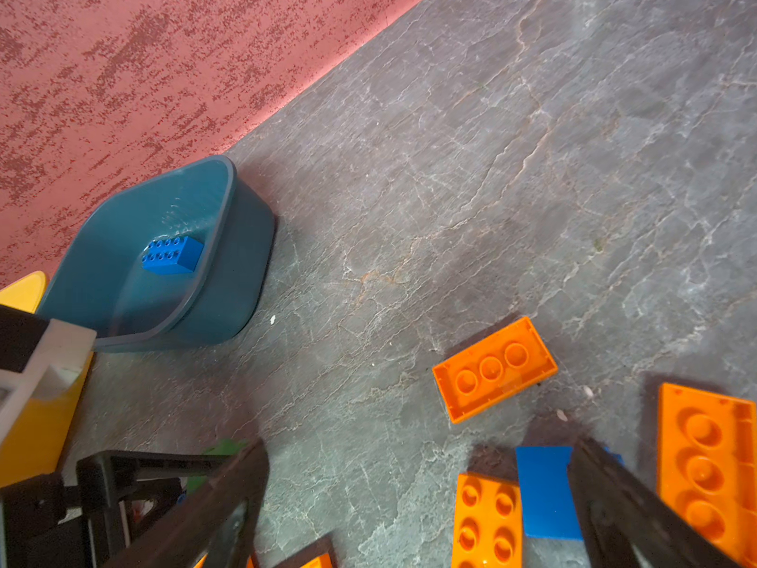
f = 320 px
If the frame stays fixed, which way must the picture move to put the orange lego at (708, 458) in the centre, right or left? Left.
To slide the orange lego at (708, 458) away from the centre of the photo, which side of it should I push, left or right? Left.
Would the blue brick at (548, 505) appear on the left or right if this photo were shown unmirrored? Right.
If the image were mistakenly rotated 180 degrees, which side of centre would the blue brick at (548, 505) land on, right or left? Left.
